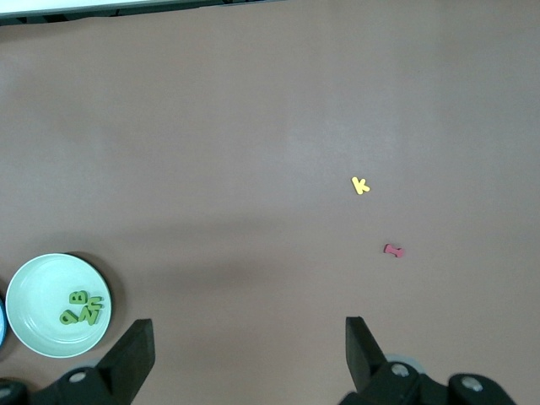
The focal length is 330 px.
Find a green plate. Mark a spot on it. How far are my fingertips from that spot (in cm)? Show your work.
Where the fingertips would meet: pixel (250, 322), depth: about 16.4 cm
Green plate: pixel (40, 288), depth: about 62.1 cm
Forward = object depth - fingertip depth = 62.1 - 16.4 = 45.7 cm
Right of the fingertips: about -43.4 cm
Down from the fingertips: about 10.4 cm
Total distance = sqrt(forward^2 + right^2 + down^2) = sqrt(45.7^2 + (-43.4)^2 + 10.4^2) = 63.9 cm
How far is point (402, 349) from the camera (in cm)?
61.6
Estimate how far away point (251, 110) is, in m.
0.60
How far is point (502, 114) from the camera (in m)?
0.58
